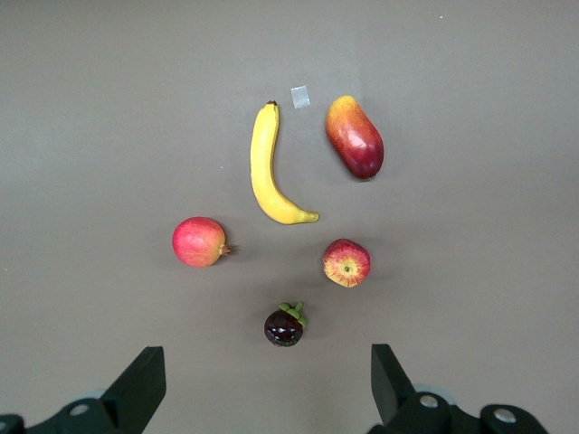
(1) If I drew a straight line from the point at <443, 173> to the point at <63, 348>, how long would it be?
(a) 22.0 cm (b) 48.4 cm (c) 32.6 cm (d) 71.9 cm
Solution: (d) 71.9 cm
(2) In three-dimensional space, how far apart are the point at <536, 327> and the point at <531, 376>?
(a) 4.5 cm (b) 8.8 cm
Solution: (b) 8.8 cm
(3) Measure the point at <37, 291> to the point at <397, 260>, straight line.
(a) 25.9 cm (b) 40.1 cm (c) 62.1 cm (d) 96.0 cm
Solution: (c) 62.1 cm
(4) Report the depth value at the point at <63, 348>.
(a) 33.2 cm (b) 62.7 cm
Solution: (b) 62.7 cm
(5) Estimate the distance from the camera to the point at <37, 291>.
(a) 94.7 cm (b) 60.9 cm
Solution: (b) 60.9 cm
